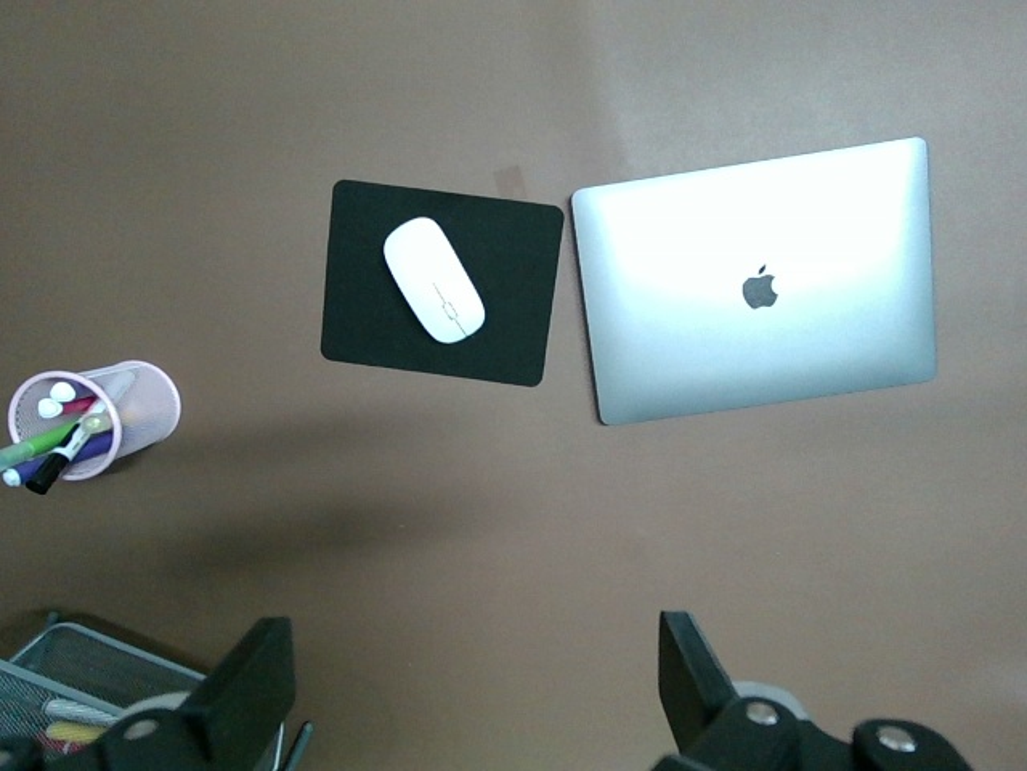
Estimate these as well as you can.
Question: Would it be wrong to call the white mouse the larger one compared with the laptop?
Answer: Yes

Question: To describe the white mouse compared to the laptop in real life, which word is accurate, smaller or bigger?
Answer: Smaller

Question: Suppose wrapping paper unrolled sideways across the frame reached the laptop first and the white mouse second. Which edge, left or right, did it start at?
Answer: Right

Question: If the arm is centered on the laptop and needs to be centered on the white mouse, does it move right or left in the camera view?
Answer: Left

